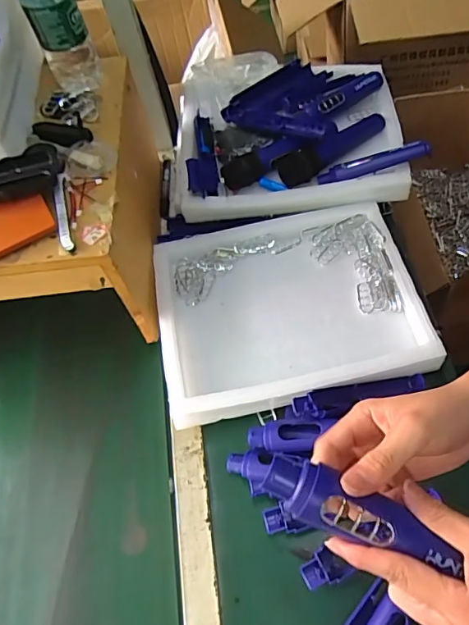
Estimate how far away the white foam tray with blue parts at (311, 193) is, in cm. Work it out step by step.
Edges: (172, 167), (409, 167)
True size ≈ 39.3 cm
Size in pixels = 409 - 172 = 237 px
Focal length ≈ 490 px
Depth = focal length * true size / size in pixels = 490 * 39.3 / 237 = 81.3 cm
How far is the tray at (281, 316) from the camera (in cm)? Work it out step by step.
Edges: (159, 340), (413, 283)
True size ≈ 37.1 cm
Size in pixels = sqrt((413 - 159)^2 + (340 - 283)^2) = 260 px
Depth = focal length * true size / size in pixels = 490 * 37.1 / 260 = 69.9 cm
